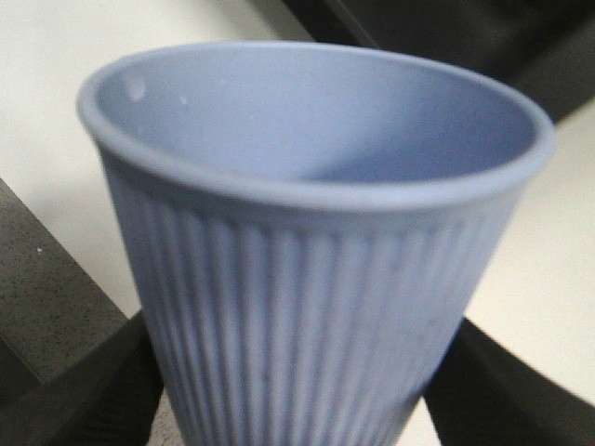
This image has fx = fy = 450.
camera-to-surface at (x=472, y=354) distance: 9.1 centimetres
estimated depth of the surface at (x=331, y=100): 12.0 centimetres
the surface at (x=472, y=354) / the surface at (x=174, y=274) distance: 6.1 centimetres
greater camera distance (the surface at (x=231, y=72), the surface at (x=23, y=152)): the surface at (x=23, y=152)
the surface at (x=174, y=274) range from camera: 6.5 centimetres
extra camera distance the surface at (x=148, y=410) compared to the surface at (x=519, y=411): 2.7 centimetres
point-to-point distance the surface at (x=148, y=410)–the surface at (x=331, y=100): 8.7 centimetres
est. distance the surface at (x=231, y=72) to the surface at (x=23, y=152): 39.8 centimetres
